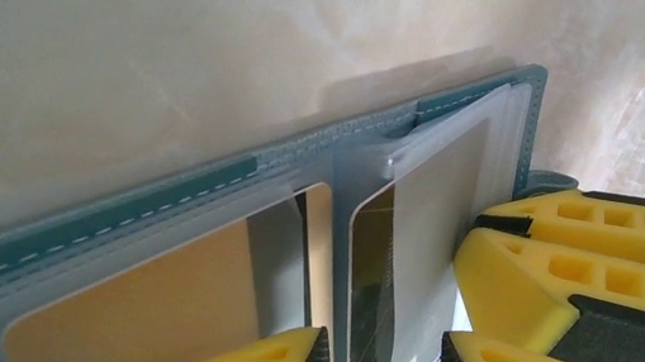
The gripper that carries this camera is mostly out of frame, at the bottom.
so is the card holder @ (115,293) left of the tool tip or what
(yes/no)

yes

